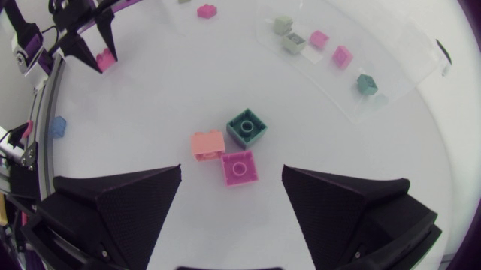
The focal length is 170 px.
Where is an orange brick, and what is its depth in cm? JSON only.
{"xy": [207, 144], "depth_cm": 16.0}
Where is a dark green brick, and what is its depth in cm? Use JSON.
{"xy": [246, 128], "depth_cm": 18.9}
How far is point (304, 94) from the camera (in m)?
0.232
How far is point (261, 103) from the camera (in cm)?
22.0
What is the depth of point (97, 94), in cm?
21.8
